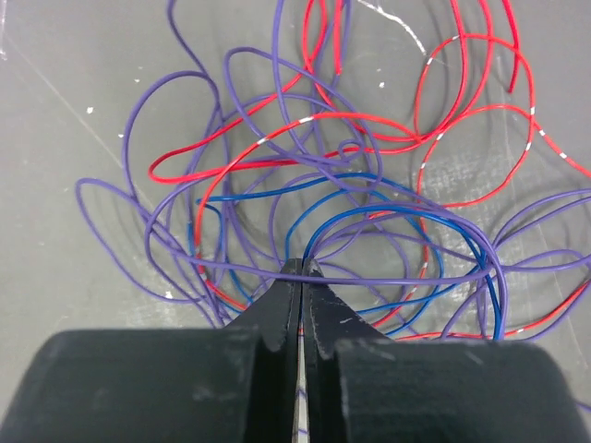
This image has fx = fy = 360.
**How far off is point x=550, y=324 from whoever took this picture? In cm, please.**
18.0

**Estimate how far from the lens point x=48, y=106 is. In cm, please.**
18.7

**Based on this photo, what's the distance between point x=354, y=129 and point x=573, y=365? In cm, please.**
16.4

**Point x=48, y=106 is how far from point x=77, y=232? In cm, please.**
6.7

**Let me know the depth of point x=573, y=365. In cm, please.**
18.2

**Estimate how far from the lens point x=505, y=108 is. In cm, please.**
16.6

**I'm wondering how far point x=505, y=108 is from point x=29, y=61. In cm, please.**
23.7

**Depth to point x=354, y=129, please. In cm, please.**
17.3

